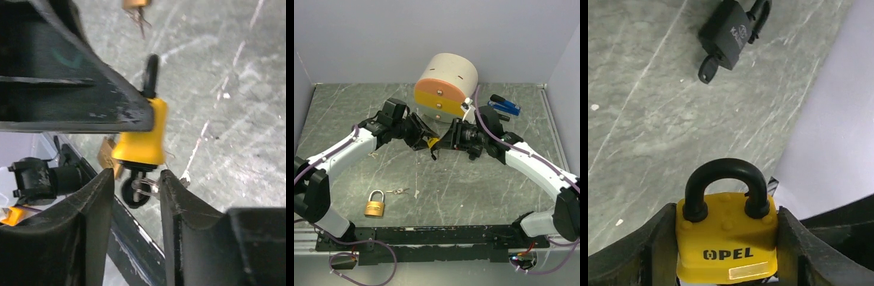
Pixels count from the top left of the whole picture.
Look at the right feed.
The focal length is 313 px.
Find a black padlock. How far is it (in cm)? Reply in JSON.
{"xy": [730, 34], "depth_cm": 30.6}
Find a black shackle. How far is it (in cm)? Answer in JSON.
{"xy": [726, 167], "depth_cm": 11.7}
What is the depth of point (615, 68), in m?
0.257
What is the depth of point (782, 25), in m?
0.424
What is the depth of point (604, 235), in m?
0.365
